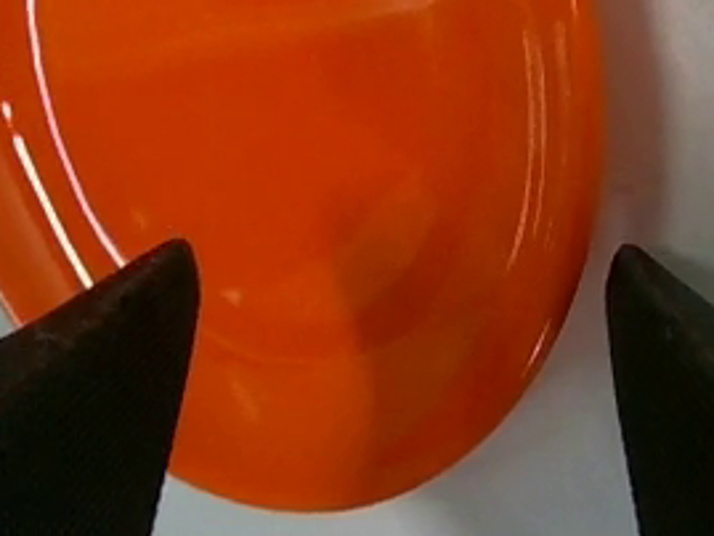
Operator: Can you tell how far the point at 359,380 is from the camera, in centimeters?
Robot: 17.7 centimeters
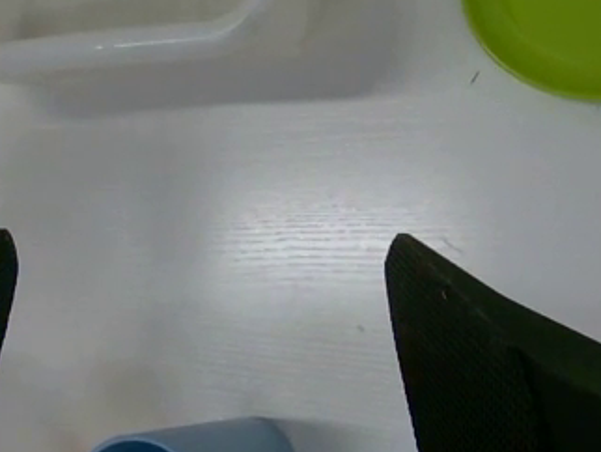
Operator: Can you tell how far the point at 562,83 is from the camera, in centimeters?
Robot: 40.3 centimeters
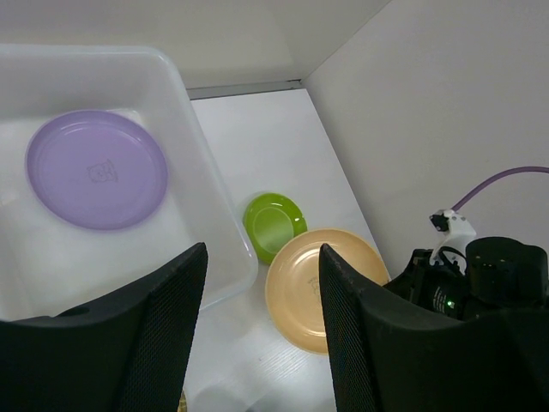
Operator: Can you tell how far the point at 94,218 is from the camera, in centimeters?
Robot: 50.8 centimeters
